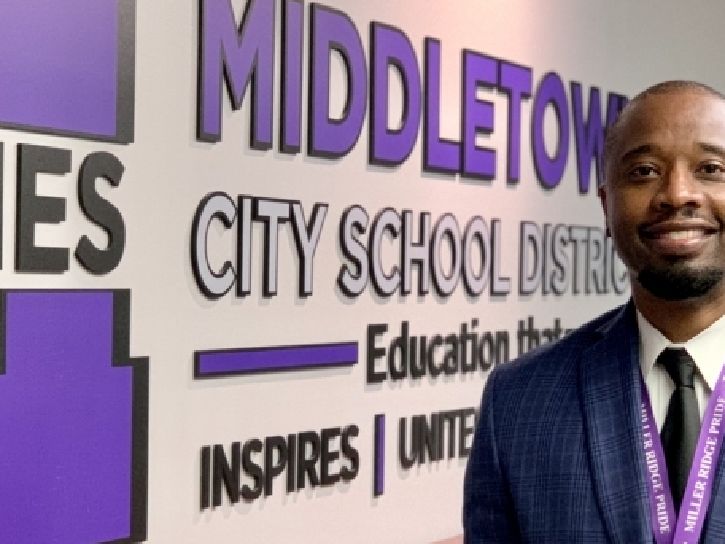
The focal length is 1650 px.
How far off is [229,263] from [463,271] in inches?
38.4

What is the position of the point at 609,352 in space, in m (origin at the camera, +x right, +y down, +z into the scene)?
(0.31, 0.10, 2.06)

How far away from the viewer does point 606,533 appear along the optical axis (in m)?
1.92

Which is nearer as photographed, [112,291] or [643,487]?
[643,487]

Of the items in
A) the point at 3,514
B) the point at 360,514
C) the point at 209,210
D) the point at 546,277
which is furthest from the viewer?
the point at 546,277

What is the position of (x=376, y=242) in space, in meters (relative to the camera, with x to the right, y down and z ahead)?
(0.03, -0.06, 3.28)

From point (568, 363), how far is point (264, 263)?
0.94m

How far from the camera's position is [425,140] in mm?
3485

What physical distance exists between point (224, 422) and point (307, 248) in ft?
1.29

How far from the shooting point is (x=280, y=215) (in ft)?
9.67

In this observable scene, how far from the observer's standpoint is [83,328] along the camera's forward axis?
8.04 ft

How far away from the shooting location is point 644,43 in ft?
15.4

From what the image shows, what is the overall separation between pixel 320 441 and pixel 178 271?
58 cm

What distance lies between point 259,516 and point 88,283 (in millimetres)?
653

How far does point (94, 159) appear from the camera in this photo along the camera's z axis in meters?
2.47

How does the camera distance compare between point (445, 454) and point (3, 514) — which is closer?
point (3, 514)

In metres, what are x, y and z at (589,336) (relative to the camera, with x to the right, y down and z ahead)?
(0.29, 0.08, 2.11)

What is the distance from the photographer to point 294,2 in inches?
118

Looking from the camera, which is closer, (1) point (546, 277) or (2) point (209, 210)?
(2) point (209, 210)

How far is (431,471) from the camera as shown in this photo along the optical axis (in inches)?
140

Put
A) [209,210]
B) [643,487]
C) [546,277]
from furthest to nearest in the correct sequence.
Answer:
[546,277]
[209,210]
[643,487]

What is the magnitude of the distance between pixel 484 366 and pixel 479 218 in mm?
342

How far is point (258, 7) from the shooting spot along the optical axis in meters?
2.87
